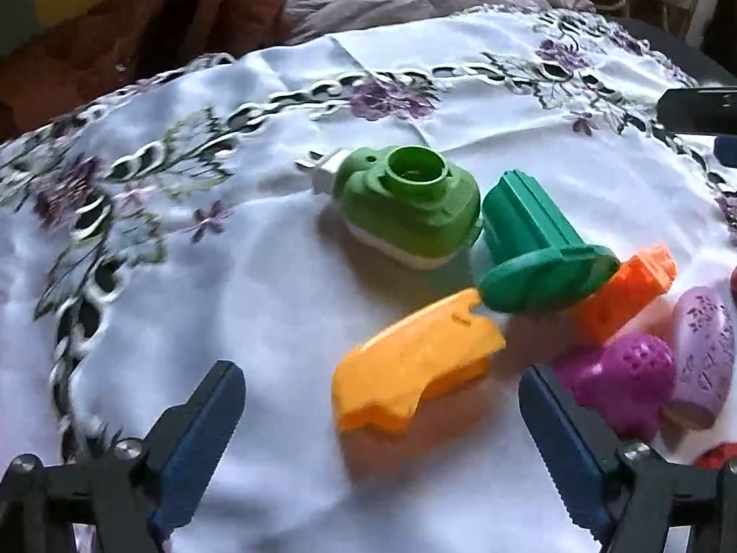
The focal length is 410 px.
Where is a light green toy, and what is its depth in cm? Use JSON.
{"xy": [404, 201], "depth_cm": 16.4}
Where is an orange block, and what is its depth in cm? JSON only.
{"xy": [647, 276], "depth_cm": 13.6}
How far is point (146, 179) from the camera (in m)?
0.212
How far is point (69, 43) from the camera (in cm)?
42.3
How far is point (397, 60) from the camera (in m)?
0.304
